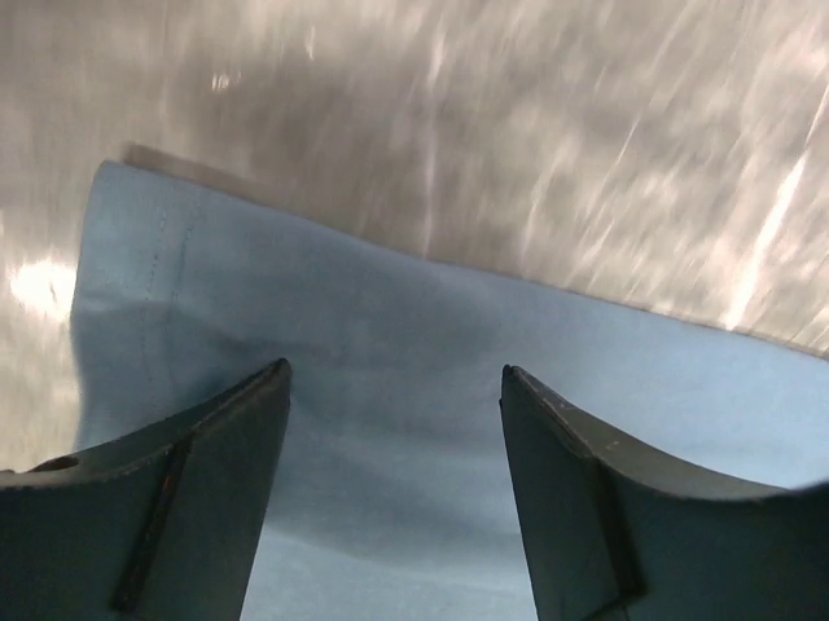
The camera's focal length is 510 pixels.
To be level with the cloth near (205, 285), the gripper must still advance 12 mm.
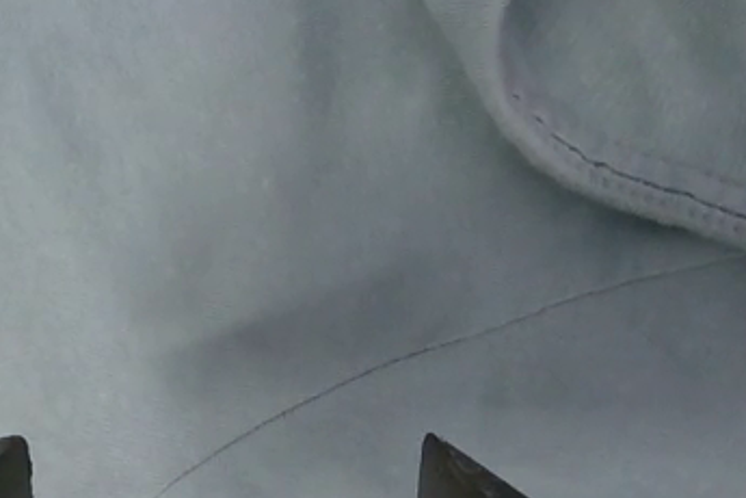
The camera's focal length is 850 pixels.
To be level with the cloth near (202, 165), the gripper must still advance 57 mm.
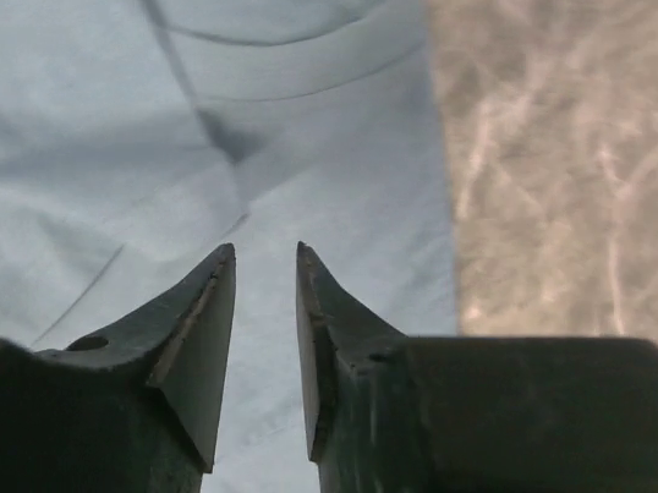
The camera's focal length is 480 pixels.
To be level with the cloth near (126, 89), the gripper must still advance 77 mm.
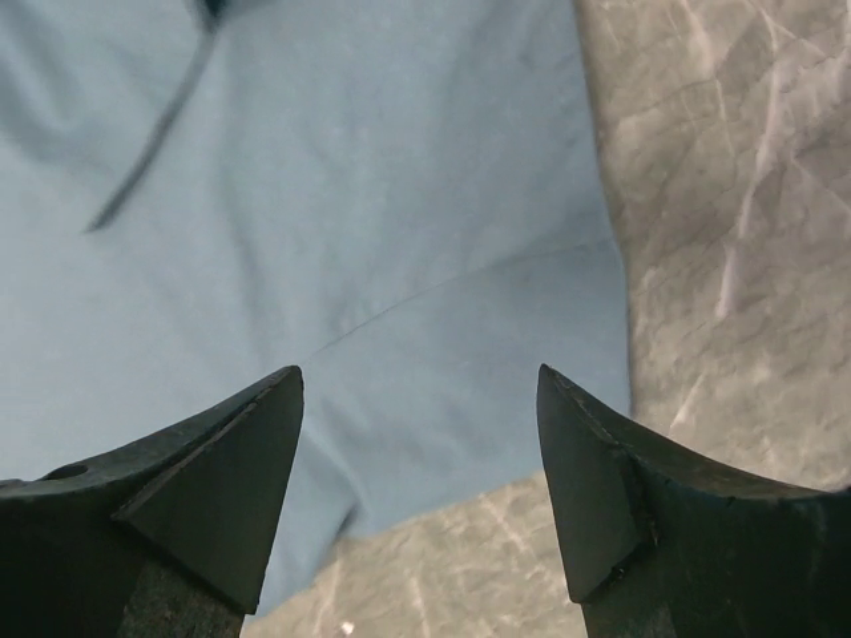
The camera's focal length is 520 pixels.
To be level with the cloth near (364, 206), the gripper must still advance 85 mm.
